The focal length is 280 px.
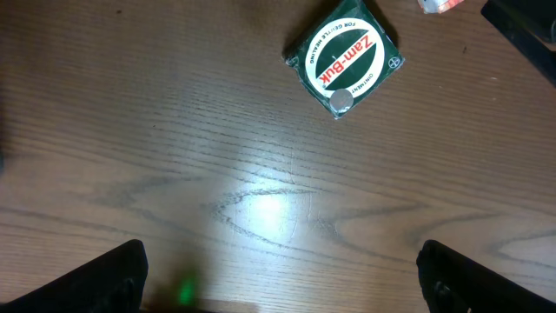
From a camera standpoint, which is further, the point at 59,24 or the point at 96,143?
the point at 96,143

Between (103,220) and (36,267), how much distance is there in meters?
0.106

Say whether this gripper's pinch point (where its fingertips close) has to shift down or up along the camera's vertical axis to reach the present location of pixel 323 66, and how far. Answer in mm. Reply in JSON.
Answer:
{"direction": "up", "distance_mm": 98}

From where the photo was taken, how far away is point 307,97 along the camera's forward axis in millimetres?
233

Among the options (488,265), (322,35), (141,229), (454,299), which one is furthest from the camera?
(488,265)

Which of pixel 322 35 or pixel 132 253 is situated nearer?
pixel 132 253

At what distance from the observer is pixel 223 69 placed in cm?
22.1

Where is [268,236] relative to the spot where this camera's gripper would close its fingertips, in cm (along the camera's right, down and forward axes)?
(-1.2, 4.8, 19.8)

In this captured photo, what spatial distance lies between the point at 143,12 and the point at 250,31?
78 mm

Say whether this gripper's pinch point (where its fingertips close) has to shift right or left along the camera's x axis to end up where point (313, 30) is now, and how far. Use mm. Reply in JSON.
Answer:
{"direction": "right", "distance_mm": 23}

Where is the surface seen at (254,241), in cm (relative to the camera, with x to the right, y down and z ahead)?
(-2.7, 8.8, 29.6)

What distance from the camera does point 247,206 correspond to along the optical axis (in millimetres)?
276

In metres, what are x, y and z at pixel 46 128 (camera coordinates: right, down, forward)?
(-0.197, -0.024, 0.235)

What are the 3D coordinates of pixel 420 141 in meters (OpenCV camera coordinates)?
(0.127, -0.014, 0.253)

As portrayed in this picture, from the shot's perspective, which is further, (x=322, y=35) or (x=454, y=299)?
(x=322, y=35)

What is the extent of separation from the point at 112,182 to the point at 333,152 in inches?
8.07

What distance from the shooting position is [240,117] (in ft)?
0.782

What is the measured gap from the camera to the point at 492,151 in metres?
0.259

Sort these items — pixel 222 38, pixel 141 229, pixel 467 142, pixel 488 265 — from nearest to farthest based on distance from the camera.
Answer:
1. pixel 222 38
2. pixel 467 142
3. pixel 141 229
4. pixel 488 265

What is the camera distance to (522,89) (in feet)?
0.772

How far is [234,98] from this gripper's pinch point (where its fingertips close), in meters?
0.163

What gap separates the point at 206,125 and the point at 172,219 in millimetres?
108

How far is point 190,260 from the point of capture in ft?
0.998

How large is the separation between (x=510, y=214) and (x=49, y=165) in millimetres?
452

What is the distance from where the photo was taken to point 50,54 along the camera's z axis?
21.1cm

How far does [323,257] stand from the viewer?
1.012 feet

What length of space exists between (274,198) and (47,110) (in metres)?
0.206
